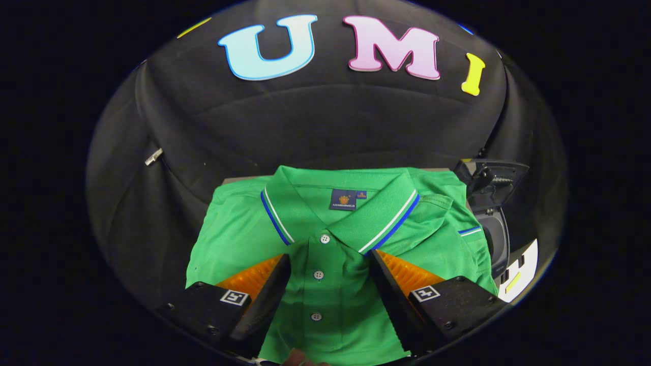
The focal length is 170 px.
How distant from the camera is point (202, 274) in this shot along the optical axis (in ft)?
0.409

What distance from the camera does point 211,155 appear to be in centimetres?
62.9

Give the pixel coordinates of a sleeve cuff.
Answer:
(470, 230)

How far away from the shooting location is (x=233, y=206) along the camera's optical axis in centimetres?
19.7

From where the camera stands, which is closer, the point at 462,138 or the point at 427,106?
the point at 427,106

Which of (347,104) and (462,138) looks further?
(462,138)

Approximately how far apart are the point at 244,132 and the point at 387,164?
69.3 cm

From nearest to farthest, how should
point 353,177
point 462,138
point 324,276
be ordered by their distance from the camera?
point 324,276
point 353,177
point 462,138

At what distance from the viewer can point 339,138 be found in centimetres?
67.0

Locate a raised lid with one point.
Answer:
(491, 175)

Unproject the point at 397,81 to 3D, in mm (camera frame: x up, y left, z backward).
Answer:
(461, -251, -448)

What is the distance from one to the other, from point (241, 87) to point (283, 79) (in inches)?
5.78

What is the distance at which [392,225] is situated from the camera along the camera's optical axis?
15.3 cm

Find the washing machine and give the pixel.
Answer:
(498, 239)

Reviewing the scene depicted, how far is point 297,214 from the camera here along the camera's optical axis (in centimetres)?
16.9

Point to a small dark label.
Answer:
(343,200)

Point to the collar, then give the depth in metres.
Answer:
(391, 218), 0.157 metres

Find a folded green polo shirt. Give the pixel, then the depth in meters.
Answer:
(239, 239), 0.163 meters

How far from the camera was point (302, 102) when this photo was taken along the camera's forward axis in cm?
50.8

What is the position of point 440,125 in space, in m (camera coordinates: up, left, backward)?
(0.349, -0.529, -0.605)

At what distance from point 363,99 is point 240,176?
703mm

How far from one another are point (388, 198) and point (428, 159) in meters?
0.812

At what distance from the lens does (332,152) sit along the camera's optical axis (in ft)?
2.395
